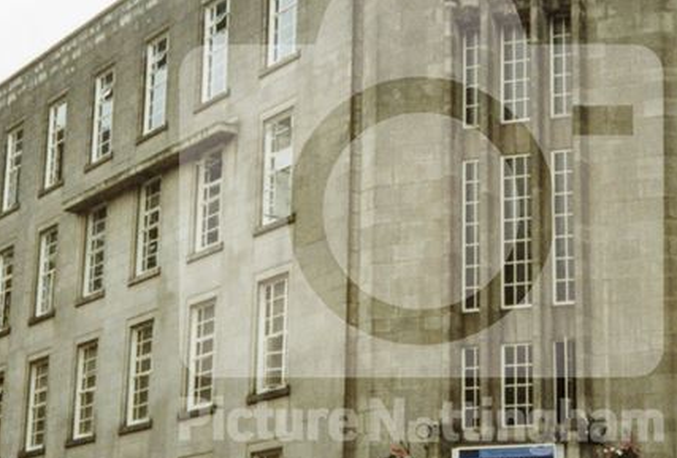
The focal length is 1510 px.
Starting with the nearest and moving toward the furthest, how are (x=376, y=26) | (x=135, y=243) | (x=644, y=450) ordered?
(x=644, y=450)
(x=376, y=26)
(x=135, y=243)

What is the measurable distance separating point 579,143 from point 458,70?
3.12 metres

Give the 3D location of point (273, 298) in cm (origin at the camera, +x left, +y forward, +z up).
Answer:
(138, 3245, -149)

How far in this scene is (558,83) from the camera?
2875cm

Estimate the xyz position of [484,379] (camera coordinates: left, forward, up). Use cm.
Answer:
(-268, 2776, -277)

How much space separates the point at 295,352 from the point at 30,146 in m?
16.3

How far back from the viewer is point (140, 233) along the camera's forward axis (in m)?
37.8

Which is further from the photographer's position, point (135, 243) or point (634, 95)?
point (135, 243)

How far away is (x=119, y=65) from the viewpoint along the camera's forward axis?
40.4m

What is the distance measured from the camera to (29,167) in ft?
144

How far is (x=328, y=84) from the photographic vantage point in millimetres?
31791

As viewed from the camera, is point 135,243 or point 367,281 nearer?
point 367,281

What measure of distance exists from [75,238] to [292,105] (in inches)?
401

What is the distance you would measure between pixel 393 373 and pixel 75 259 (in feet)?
47.1

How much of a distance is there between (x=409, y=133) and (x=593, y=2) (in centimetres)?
439

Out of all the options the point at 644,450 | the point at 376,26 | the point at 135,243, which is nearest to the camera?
the point at 644,450

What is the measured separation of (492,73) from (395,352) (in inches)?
226

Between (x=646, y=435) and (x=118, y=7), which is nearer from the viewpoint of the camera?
(x=646, y=435)

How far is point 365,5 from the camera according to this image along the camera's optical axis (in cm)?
3130

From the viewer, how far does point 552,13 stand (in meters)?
29.1

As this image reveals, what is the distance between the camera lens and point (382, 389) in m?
28.8

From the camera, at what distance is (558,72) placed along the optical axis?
94.5 feet

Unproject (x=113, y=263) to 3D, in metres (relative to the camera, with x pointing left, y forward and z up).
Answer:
(5.67, 38.63, -0.88)
